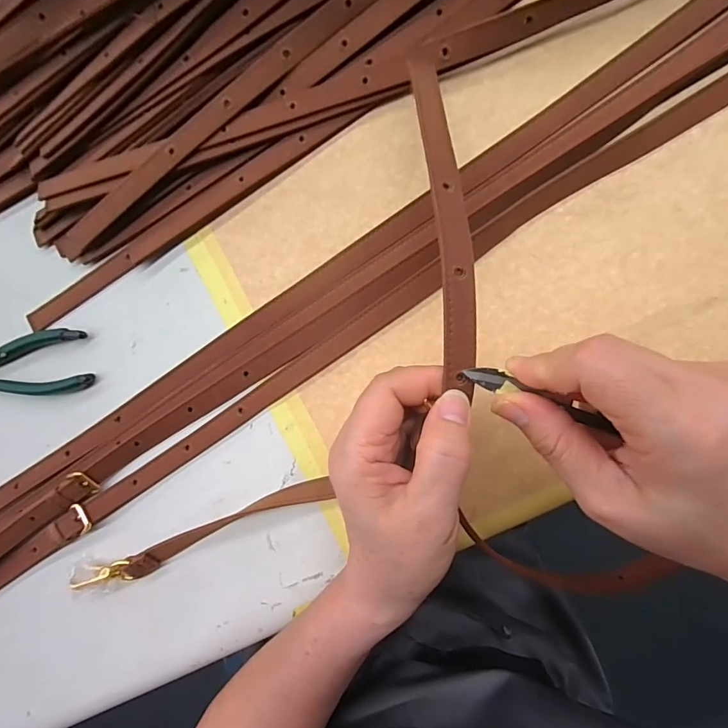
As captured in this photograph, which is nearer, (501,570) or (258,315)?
(258,315)

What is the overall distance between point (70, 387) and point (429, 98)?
30.6cm

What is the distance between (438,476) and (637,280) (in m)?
0.186

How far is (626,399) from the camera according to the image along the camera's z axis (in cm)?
15.7

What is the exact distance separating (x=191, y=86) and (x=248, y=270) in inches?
5.09

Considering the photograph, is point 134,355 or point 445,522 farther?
point 134,355

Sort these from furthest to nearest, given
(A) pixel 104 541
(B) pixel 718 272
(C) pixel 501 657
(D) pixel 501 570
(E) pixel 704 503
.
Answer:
(D) pixel 501 570 > (C) pixel 501 657 > (A) pixel 104 541 > (B) pixel 718 272 > (E) pixel 704 503

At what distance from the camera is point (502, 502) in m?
0.262

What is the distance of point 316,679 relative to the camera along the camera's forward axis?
22.8 cm

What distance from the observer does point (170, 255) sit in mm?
311

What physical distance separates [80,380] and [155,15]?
248mm

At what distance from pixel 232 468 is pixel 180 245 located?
0.167 meters

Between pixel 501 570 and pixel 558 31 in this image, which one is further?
pixel 501 570

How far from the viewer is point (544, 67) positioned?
0.932 feet

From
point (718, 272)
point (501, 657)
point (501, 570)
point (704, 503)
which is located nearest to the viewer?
point (704, 503)

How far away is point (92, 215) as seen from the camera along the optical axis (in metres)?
0.302

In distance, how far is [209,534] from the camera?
0.947 feet

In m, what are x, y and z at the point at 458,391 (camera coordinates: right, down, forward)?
(0.044, 0.014, 0.201)

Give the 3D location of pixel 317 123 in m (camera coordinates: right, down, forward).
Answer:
(-0.033, -0.159, 0.295)

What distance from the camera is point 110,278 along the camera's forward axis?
314 millimetres

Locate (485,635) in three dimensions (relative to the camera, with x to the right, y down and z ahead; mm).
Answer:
(107, 242, 363)

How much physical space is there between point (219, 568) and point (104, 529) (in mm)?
98

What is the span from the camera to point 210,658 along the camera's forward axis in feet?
0.931
